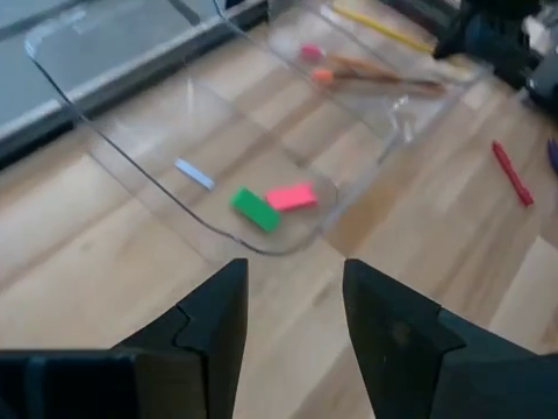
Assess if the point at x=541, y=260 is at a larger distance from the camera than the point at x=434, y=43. nope
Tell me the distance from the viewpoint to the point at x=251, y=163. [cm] 37.4
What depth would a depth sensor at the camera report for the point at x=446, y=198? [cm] 39.8
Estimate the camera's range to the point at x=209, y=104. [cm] 40.0
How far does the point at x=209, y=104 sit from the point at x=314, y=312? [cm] 23.9
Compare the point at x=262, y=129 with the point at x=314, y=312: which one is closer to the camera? point at x=314, y=312
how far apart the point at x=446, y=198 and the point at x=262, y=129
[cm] 20.6
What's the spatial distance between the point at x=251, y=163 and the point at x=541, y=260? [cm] 30.6
